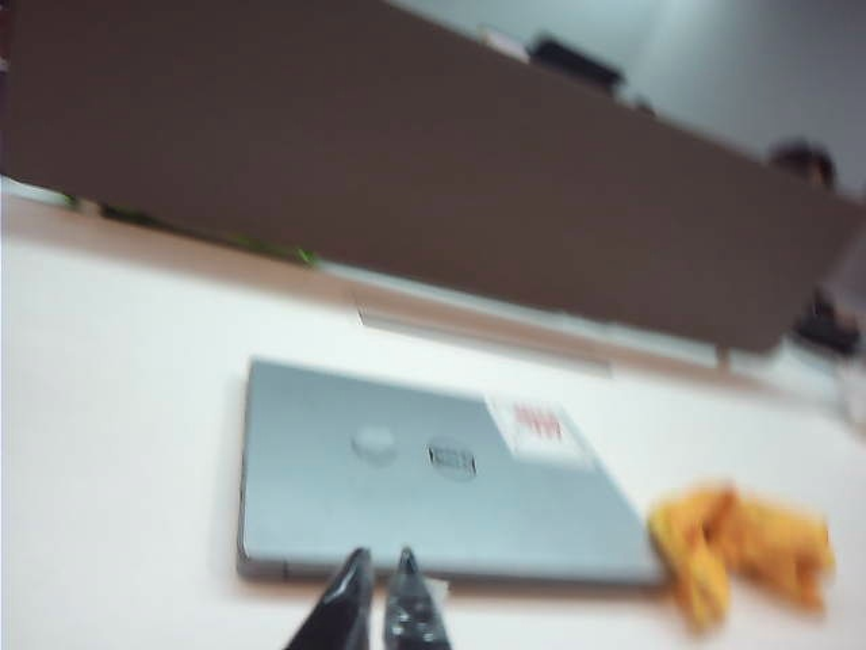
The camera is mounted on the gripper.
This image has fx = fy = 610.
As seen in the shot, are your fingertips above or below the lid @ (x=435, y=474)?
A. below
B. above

A

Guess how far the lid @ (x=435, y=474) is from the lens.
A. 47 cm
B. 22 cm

A

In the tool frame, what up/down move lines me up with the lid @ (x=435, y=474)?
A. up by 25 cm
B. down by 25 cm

B

